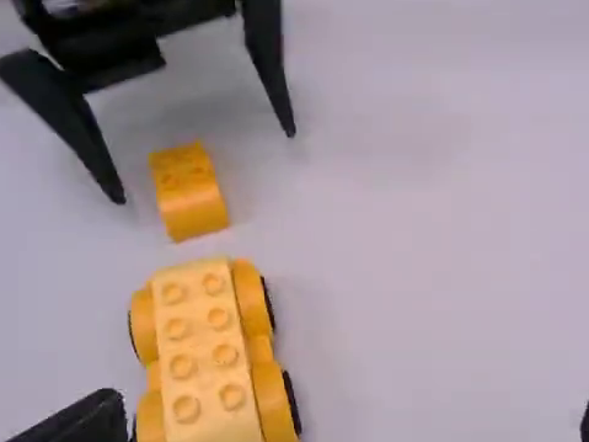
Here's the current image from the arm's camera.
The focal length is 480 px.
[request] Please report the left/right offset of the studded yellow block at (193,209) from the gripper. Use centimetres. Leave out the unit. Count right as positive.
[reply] -8
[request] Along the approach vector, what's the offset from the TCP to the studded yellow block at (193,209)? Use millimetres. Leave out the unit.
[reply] 161
